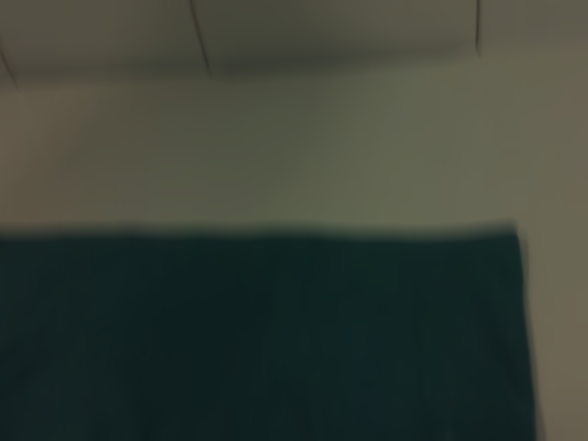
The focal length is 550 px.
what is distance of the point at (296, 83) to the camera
76.1cm.
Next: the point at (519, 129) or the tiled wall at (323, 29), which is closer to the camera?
The nearer one is the point at (519, 129).
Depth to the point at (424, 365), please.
I'd say 35.8cm.
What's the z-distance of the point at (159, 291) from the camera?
The depth is 45.9cm.
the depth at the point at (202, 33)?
Looks like 82.0cm.
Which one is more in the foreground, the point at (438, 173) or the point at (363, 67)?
Pretty sure it's the point at (438, 173).
